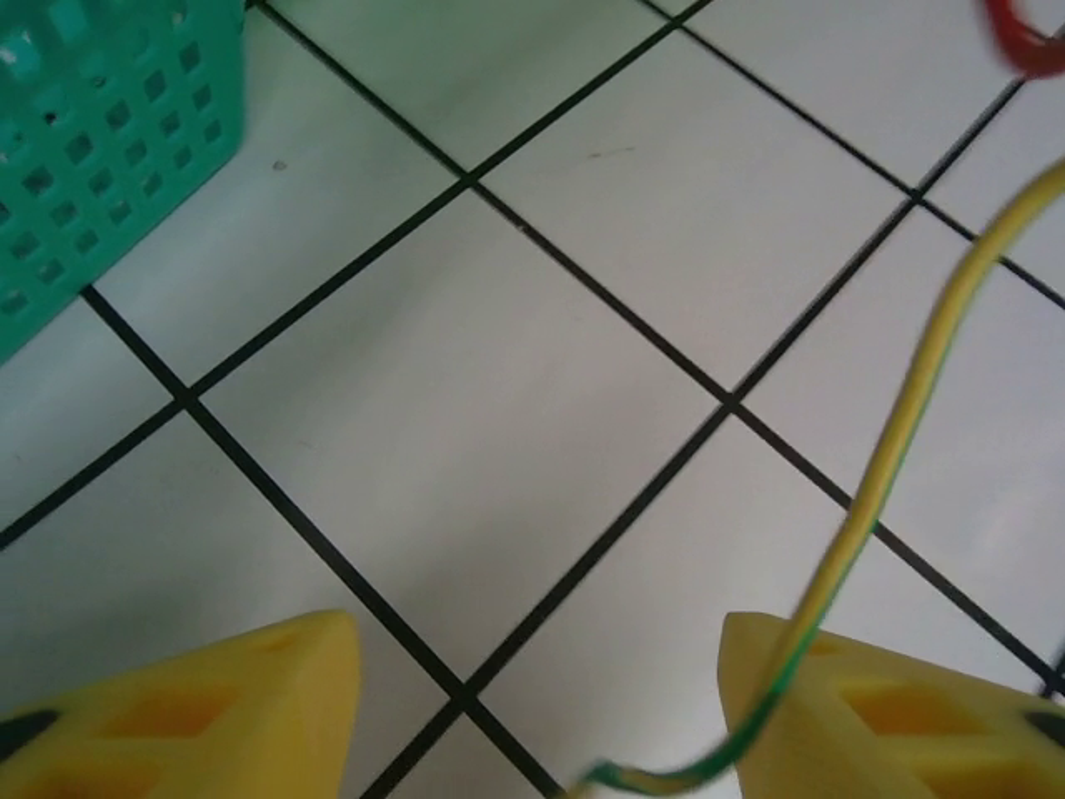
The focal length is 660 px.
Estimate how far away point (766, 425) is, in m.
0.175
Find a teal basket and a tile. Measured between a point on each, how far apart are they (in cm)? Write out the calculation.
Teal basket: at (120, 90), depth ≈ 13.3 cm
Tile: at (716, 212), depth ≈ 19.9 cm
Offset across the image ≈ 14.0 cm
Depth offset = 19.9 - 13.3 = 6.6 cm
Straight-line distance = √(offset across the image² + depth offset²) = √(14.0² + 6.6²) = 15.5 cm
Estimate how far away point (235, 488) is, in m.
0.158
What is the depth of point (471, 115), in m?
0.205
